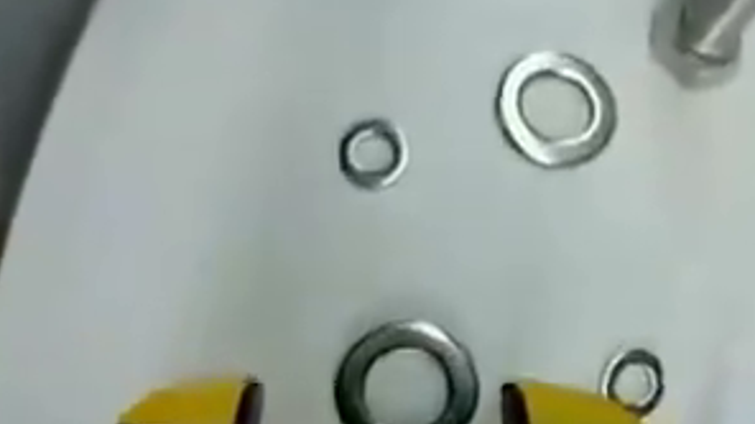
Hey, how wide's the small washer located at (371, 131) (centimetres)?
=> Approximately 1.8 cm.
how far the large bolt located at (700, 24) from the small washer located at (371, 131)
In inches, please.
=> I get 4.0 in.
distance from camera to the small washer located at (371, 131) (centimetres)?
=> Roughly 15.2 cm from the viewpoint.
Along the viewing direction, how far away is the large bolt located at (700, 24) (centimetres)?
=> Its depth is about 13.2 cm.
